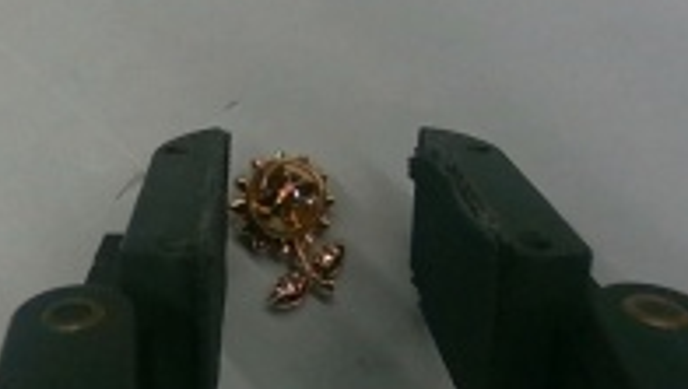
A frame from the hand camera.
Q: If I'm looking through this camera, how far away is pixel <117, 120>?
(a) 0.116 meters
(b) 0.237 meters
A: (a)
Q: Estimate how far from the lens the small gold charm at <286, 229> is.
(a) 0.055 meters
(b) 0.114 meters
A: (b)
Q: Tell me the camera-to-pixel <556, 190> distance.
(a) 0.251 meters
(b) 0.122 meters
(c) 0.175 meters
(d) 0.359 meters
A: (b)
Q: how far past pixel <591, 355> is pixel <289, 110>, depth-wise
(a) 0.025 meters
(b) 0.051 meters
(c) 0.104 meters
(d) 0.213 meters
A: (b)
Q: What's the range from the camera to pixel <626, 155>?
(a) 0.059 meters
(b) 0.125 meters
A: (b)
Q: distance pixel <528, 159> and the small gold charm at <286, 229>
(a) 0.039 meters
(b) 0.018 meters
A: (a)
